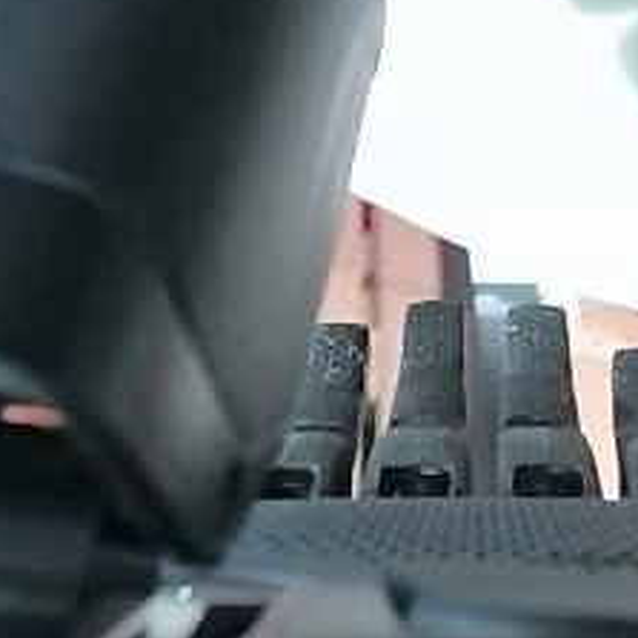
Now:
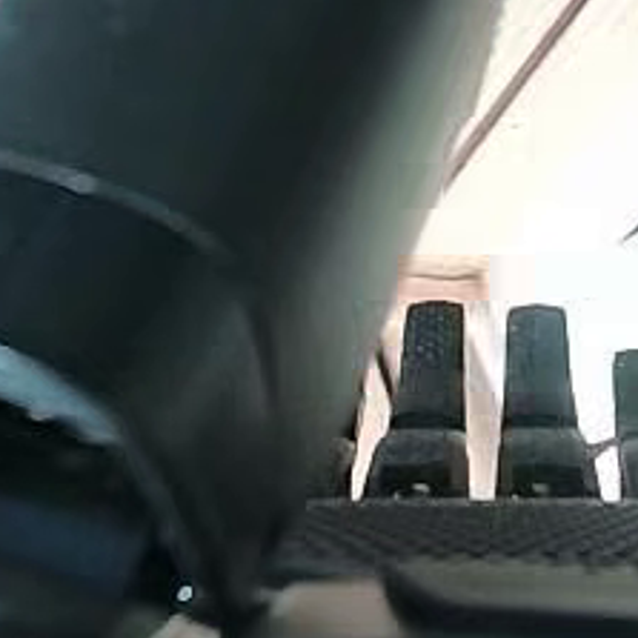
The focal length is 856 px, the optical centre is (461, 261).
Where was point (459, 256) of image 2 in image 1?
out of view
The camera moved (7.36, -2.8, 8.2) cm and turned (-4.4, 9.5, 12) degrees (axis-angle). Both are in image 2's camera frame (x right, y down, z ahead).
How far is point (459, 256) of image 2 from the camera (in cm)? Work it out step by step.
Same point in image 1: out of view, so can't triangulate
Estimated depth ≈ 50.7 cm
